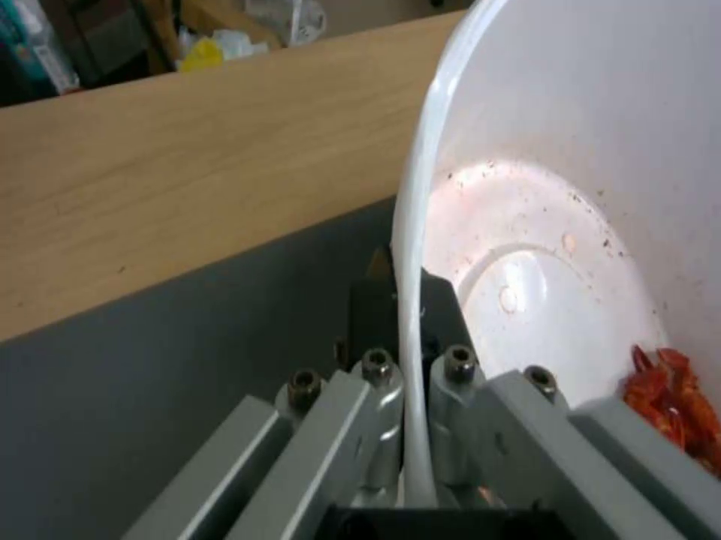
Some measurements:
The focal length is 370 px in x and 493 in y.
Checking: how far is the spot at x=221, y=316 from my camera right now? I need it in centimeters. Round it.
41
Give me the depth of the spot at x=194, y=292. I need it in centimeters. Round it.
42
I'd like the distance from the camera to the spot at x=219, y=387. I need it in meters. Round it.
0.39
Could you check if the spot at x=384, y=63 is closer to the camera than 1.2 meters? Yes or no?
Yes.
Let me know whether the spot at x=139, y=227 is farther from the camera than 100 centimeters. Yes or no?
No.
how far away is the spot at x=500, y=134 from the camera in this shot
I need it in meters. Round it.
0.21
